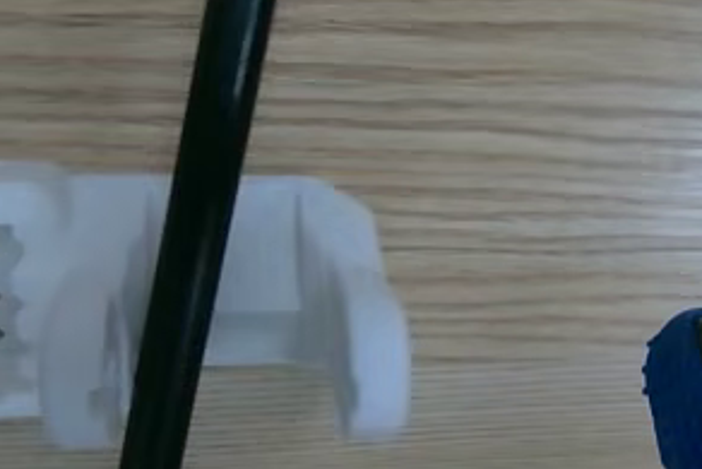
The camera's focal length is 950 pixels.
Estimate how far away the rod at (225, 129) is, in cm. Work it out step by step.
Real span: about 1.1 cm
Edge pixels: (185, 121), (248, 134)
Apparent span = sqrt((248 - 185)^2 + (134 - 121)^2) = 64 px
Distance = focal length * real span / apparent span = 950 * 1.1 / 64 = 16.3 cm
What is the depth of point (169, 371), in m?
0.17
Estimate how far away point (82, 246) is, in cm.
17.1
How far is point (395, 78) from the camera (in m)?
0.19
